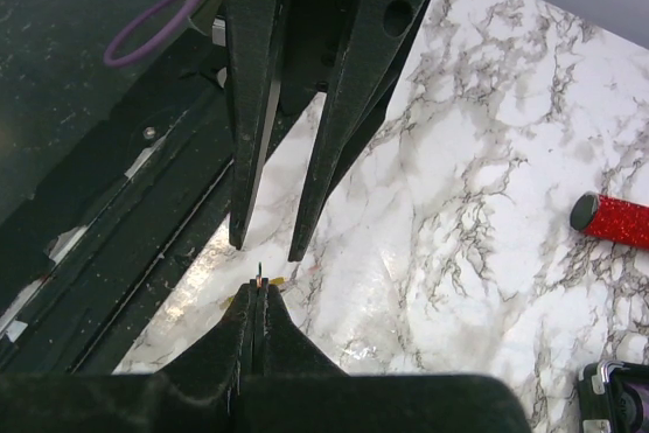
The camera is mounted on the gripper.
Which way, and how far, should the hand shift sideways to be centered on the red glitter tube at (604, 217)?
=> That's 11.9in to the right.
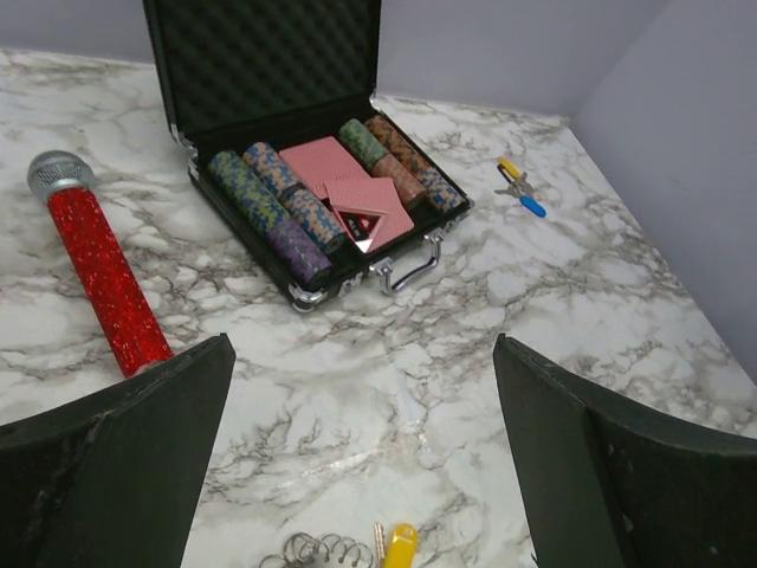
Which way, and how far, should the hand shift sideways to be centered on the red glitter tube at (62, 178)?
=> That's 10.9in to the left.
